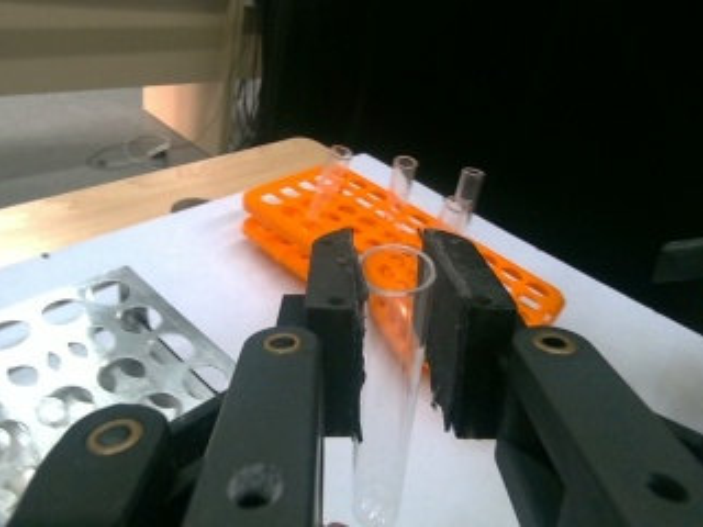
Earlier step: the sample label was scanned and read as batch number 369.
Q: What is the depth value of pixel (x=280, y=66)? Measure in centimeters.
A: Roughly 137.3cm
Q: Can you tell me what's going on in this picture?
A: A black robotic gripper is around a clear test tube above a white surface, with an orange rack holding more tubes behind it and a silver metal rack with holes to the left.
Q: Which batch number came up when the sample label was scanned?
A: Batch number 369.
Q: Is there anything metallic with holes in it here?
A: Yes, on the left.
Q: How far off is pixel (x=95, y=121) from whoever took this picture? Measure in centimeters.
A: Roughly 198.8cm
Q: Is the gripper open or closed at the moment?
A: Partly closed, around a clear tube.
